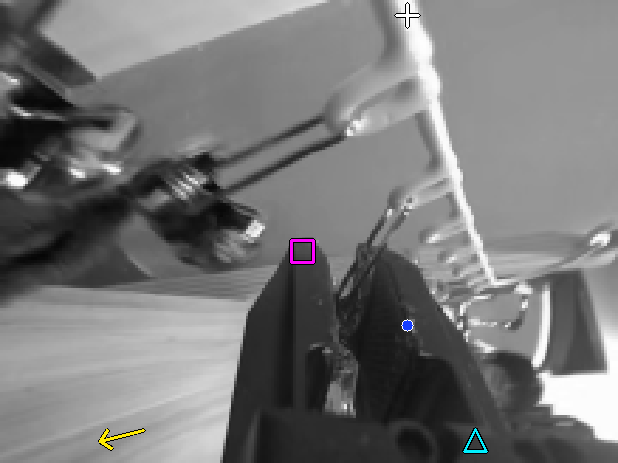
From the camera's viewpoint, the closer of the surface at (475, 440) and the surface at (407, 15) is the surface at (475, 440).
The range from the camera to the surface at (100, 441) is 23.9 cm.
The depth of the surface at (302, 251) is 8.5 cm.
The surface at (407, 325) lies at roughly 6.6 cm from the camera.
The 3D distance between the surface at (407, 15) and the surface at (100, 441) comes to 28.3 cm.
